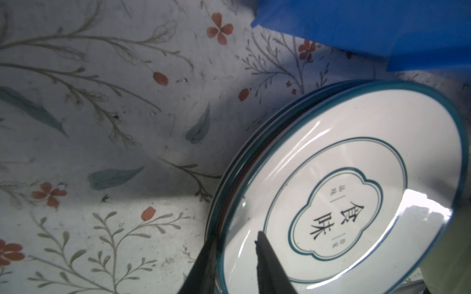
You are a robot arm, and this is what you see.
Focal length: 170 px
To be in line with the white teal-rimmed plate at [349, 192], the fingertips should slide 9.1cm right.
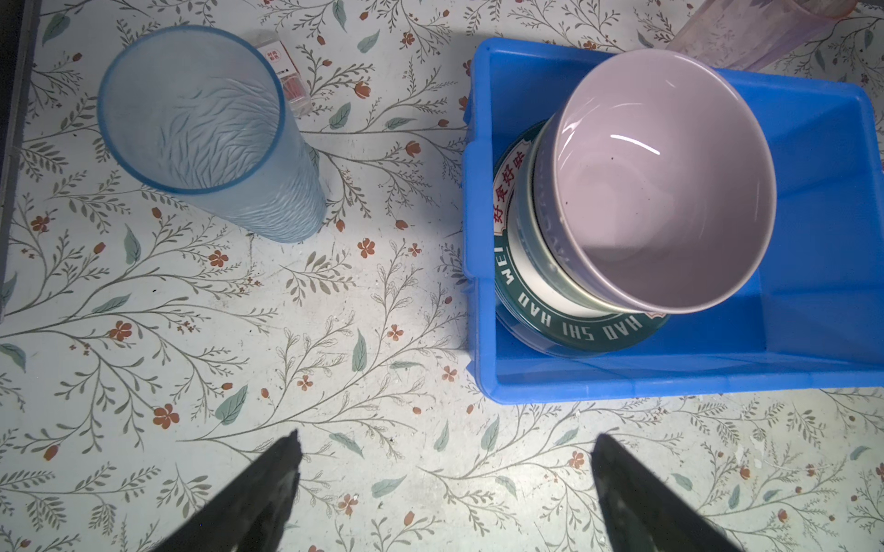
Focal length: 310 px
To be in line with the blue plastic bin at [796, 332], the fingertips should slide 36.3cm right.
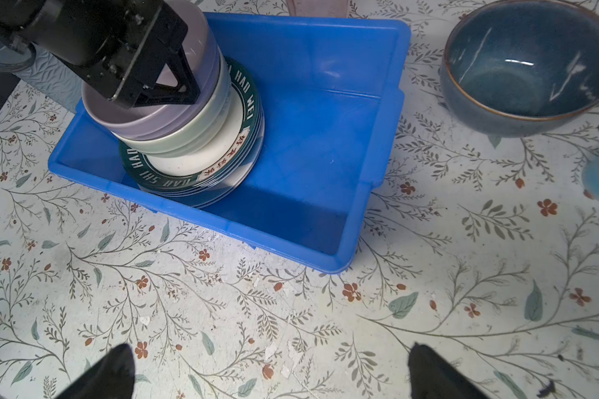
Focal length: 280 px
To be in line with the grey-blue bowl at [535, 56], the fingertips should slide 29.0cm right.
